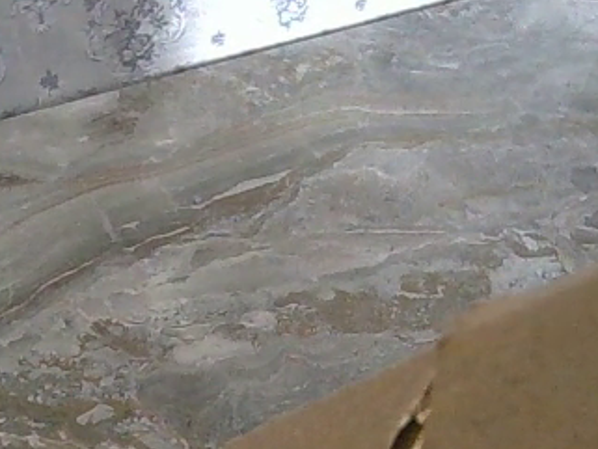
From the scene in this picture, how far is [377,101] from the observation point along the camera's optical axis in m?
0.497

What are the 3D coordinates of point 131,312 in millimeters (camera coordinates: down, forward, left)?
(42, 348, 82)

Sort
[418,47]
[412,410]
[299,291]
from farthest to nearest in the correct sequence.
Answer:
1. [418,47]
2. [299,291]
3. [412,410]

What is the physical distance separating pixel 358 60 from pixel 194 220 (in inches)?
7.61

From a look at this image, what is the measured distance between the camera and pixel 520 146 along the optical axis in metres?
0.490

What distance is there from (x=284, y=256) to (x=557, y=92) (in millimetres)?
257

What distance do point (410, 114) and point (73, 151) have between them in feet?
0.707

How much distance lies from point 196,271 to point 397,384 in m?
0.309

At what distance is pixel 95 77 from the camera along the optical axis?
45.2cm

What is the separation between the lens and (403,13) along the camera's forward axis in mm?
577

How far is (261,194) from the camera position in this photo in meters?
0.419

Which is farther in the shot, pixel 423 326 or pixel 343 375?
pixel 423 326

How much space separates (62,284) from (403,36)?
32.1 centimetres

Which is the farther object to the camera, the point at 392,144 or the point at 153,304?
the point at 392,144

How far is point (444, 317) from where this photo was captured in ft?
1.253

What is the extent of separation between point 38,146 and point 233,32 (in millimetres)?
155

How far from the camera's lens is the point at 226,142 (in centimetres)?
44.4

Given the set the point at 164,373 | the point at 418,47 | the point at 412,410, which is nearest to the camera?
the point at 412,410

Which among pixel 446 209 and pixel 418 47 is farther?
pixel 418 47

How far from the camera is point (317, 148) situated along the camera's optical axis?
45.6cm

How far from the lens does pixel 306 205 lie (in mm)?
420

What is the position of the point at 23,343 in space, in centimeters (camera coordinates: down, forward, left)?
(5.5, 32.4, 12.8)

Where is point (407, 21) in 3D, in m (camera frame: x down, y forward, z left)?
(-0.146, 0.568, -0.076)
